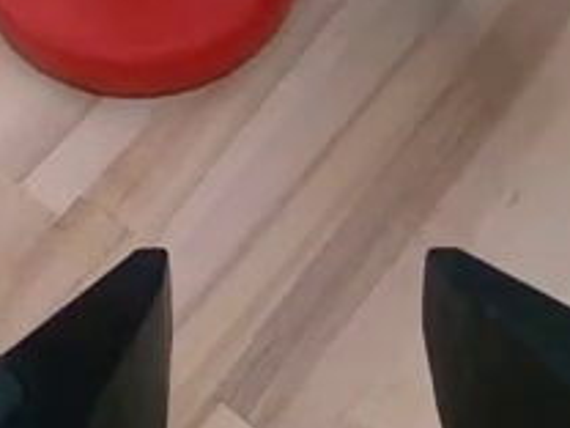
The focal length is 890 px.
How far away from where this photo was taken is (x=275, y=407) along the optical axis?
0.34 m

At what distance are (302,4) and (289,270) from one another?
0.420ft

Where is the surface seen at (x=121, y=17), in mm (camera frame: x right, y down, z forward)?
(-70, -83, 368)

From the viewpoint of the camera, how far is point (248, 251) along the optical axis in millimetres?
364

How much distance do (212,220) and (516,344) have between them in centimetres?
29.0

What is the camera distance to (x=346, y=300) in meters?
0.36

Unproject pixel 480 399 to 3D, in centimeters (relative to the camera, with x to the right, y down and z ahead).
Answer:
(1.9, 1.8, 9.2)

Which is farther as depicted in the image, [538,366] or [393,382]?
[393,382]

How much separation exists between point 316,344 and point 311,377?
13 millimetres

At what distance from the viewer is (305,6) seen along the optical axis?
40.8cm

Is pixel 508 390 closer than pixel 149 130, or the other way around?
pixel 508 390

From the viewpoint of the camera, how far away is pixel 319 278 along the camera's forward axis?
1.190 ft

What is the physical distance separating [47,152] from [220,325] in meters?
0.10

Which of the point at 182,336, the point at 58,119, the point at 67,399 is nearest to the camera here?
the point at 67,399

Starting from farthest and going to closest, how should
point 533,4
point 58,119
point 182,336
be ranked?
1. point 533,4
2. point 58,119
3. point 182,336

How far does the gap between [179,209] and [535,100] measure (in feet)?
0.55

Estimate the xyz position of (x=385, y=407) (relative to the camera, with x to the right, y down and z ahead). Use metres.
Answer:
(0.037, 0.073, 0.348)

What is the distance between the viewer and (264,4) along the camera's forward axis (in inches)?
14.99

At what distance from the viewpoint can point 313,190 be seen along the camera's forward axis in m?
0.38

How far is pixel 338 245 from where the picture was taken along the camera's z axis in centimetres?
36.9

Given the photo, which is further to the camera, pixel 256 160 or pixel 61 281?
pixel 256 160

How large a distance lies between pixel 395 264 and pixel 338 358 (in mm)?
46

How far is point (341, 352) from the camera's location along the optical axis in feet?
1.16
